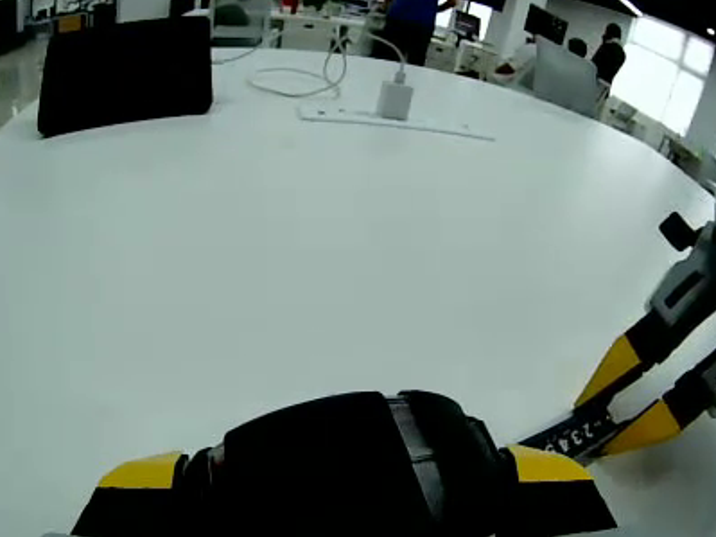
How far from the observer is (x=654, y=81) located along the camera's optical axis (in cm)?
374.4

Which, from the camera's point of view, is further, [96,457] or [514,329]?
[514,329]

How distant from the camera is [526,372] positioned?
0.20m

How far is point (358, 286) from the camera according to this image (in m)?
0.23

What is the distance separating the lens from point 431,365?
0.19 meters

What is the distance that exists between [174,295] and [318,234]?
10.8 centimetres

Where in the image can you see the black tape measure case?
(349, 516)

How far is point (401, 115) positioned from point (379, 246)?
30.9 cm

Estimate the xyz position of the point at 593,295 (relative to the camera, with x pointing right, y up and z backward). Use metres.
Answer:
(0.195, -0.022, -0.274)

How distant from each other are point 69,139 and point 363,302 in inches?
15.09

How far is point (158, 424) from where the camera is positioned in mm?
139

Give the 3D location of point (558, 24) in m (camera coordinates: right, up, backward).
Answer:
(2.044, 2.491, -2.910)

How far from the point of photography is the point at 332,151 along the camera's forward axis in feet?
1.25

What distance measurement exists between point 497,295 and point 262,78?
55.0 centimetres

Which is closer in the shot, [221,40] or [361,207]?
[361,207]

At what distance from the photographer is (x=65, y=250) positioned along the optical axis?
0.660 ft

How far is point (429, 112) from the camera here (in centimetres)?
58.8

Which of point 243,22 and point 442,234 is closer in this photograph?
point 442,234
